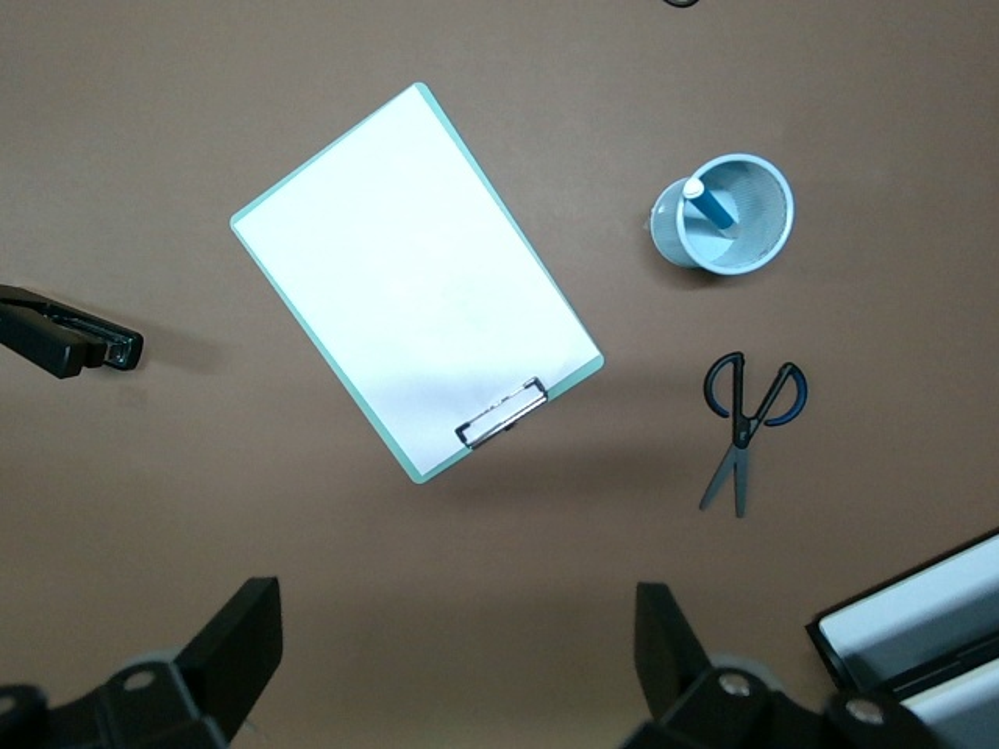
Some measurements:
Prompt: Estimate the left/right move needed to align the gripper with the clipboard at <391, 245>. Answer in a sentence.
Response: In the left-right direction, the clipboard at <391, 245> is displaced from the claw by 3.5 inches to the left.

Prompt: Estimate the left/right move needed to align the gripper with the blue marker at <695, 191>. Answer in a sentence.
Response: In the left-right direction, the blue marker at <695, 191> is displaced from the claw by 6.0 inches to the right.

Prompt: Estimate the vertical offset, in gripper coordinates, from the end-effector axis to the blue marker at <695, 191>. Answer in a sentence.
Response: The up/down offset of the blue marker at <695, 191> from the tool axis, in the gripper's own frame, is 6.4 inches up.

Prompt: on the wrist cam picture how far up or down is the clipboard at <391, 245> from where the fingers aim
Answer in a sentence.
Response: Seen from the wrist camera, the clipboard at <391, 245> sits off the gripper axis vertically, at 5.3 inches up.

